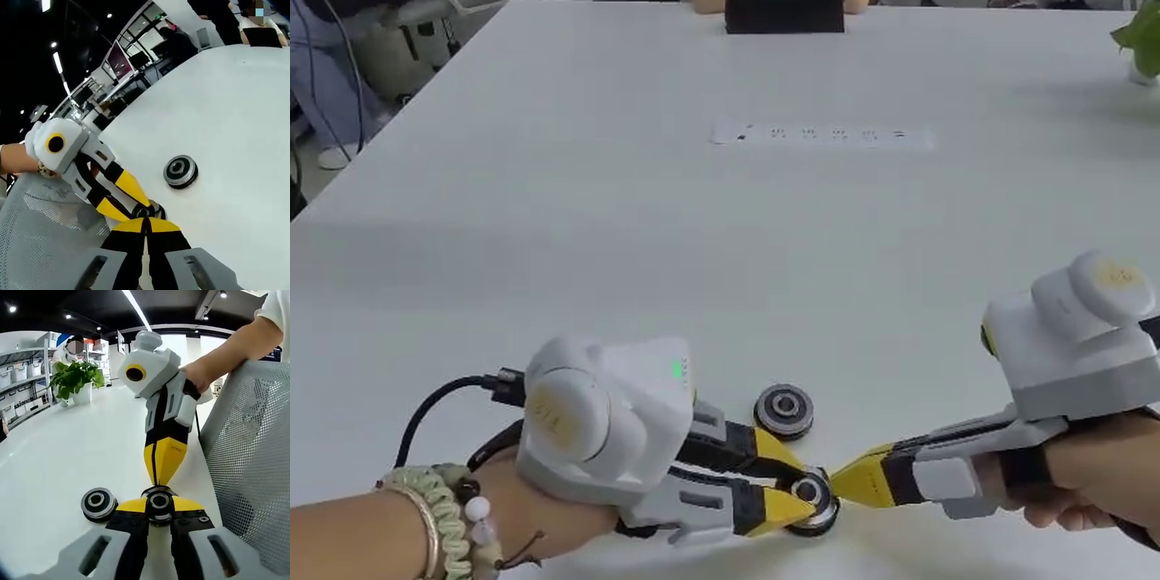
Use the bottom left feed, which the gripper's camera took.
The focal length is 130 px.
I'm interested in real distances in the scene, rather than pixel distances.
How far does the spot at x=77, y=492 sit from the spot at x=272, y=416? Answer: Approximately 29.3 cm.
Estimate the camera's range to the spot at x=77, y=492. Answer: Approximately 16.0 cm.
How much distance lies between the spot at x=82, y=382 and the spot at x=262, y=400, point to point? Answer: Approximately 81.1 cm.
Compute the depth of the spot at x=124, y=439 in camera coordinates. Answer: Approximately 28.7 cm.
Can you tell if the spot at x=82, y=382 is more than 100 cm away from the camera? Write 1 for yes and 0 for no. Answer: 0
